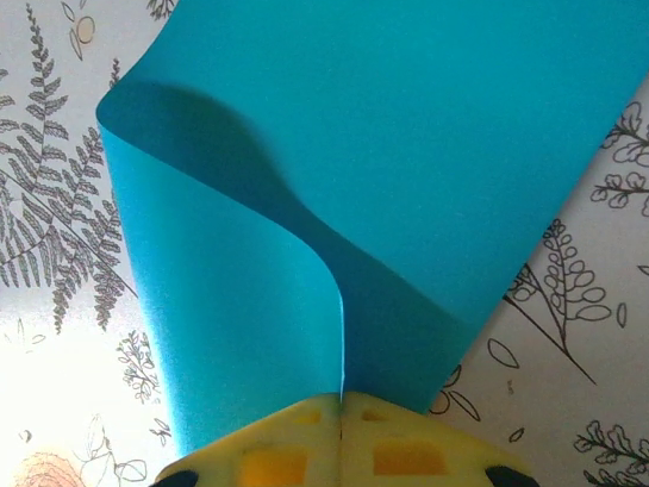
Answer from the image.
depth at the spot at pixel (x=117, y=486):
5.0 in.
the spot at pixel (x=7, y=83) range from camera:
5.7 in.
depth reading for the spot at pixel (x=158, y=123):
4.3 in.
the spot at pixel (x=81, y=163) z distance from camera:
5.1 in.
distance from camera to the spot at pixel (x=16, y=360):
5.7 in.
Distance (the spot at pixel (x=16, y=360), the spot at pixel (x=158, y=123)):
3.7 in.
the spot at pixel (x=37, y=480) distance from lens:
5.6 in.
